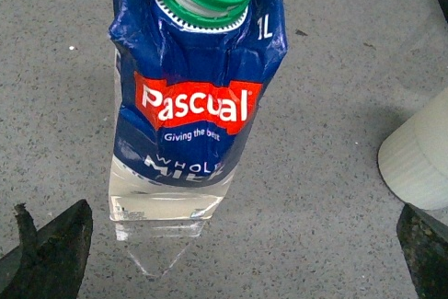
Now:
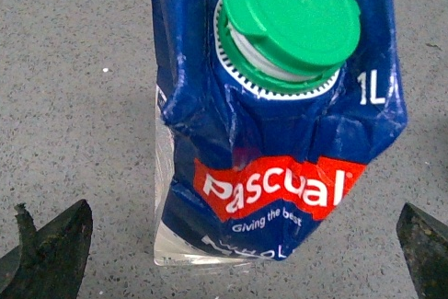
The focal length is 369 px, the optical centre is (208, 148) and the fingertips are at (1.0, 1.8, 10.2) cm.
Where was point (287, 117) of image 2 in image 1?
[205, 47]
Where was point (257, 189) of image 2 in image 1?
[184, 107]
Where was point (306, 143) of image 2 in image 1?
[220, 71]
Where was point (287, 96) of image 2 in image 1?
[204, 29]
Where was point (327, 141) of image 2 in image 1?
[235, 67]
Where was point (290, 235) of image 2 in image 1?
[212, 151]
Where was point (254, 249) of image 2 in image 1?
[184, 162]
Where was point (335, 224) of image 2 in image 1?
[274, 190]
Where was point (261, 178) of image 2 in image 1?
[188, 98]
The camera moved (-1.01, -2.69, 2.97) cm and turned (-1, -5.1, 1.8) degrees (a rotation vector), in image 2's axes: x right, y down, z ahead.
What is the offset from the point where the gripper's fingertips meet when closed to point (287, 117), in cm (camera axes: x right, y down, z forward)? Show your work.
In image 1: (205, 47)
Lens distortion: small
Without the rotation = (205, 47) rotated by (1, 5.1, -1.8) degrees = (235, 39)
Disparity in y = 39 - 117 = -78 px
Pixels from centre = 39 - 148 = -109 px
Depth = (focal length · move down - pixels from centre · move ahead) / disparity = (369 · (-2.69) - (-109) · 2.97) / (-78) = (-992.61 - (-323.73)) / (-78) = -668.88 / (-78) = 8.6 cm
Right of the camera = (x - centre x) · depth / focal length = (287 - 208) · 8.6 / 369 = 1.8 cm
Down from the camera = (y - centre y) · depth / focal length = (117 - 148) · 8.6 / 369 = -0.7 cm
Offset = (right, down, depth) - fingertips = (1.8, -0.7, 8.6) - (1.0, 1.8, 10.2) = (0.8, -2.5, -1.6) cm
Between the fingers? no
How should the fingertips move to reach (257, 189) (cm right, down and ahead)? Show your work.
In image 1: (184, 107)
Lens distortion: small
Without the rotation = (184, 107) rotated by (1, 5.1, -1.8) degrees = (215, 101)
Disparity in y = 101 - 189 = -88 px
Pixels from centre = 101 - 148 = -47 px
Depth = (focal length · move down - pixels from centre · move ahead) / disparity = (369 · (-2.69) - (-47) · 2.97) / (-88) = (-992.61 - (-139.59)) / (-88) = -853.02 / (-88) = 9.7 cm
Right of the camera = (x - centre x) · depth / focal length = (257 - 208) · 9.7 / 369 = 1.3 cm
Down from the camera = (y - centre y) · depth / focal length = (189 - 148) · 9.7 / 369 = 1.1 cm
Offset = (right, down, depth) - fingertips = (1.3, 1.1, 9.7) - (1.0, 1.8, 10.2) = (0.3, -0.7, -0.5) cm
Between the fingers? yes
